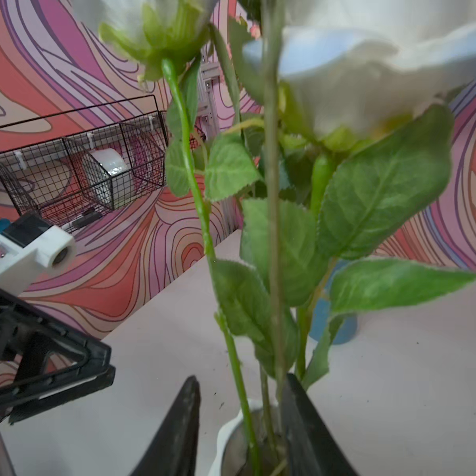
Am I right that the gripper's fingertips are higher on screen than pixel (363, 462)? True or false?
True

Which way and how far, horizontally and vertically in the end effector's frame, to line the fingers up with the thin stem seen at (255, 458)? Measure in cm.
Right 0.9 cm, down 8.5 cm

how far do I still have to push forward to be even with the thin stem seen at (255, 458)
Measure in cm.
2.1 cm

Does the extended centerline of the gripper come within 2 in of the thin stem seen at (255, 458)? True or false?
False

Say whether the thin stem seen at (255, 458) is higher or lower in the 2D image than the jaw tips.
Lower

